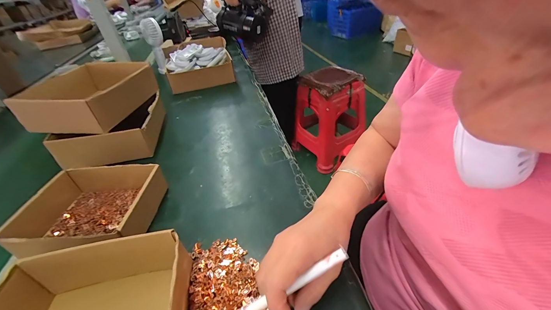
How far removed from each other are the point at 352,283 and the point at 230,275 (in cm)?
14.2

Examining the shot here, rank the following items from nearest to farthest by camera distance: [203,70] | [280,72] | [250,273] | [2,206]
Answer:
[250,273], [2,206], [203,70], [280,72]

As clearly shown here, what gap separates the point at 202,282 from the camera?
0.938 feet

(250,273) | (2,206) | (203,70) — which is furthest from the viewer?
(203,70)

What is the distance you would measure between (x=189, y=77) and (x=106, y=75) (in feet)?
0.704

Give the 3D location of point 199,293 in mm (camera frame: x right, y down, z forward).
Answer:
(-87, 159, 277)

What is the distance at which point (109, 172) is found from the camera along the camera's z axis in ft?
1.344

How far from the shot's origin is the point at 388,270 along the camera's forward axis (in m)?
0.339

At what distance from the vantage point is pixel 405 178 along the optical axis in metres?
0.250

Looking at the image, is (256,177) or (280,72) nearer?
(256,177)

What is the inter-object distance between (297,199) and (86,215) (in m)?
0.334

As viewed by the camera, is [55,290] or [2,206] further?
[2,206]

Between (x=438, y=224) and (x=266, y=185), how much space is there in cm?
25.1

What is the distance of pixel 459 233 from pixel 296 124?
128.5cm

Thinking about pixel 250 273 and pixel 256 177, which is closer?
pixel 250 273

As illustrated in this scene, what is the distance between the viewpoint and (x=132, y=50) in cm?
152.1

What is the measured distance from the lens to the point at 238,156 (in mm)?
479

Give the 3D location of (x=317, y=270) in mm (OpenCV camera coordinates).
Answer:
(39, 107, 224)

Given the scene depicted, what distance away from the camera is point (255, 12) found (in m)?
1.062

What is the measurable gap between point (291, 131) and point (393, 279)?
1.228m

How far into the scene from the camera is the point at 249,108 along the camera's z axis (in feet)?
2.090

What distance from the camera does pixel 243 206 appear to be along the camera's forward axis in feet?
1.251

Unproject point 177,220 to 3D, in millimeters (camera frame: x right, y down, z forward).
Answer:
(-150, 99, 368)
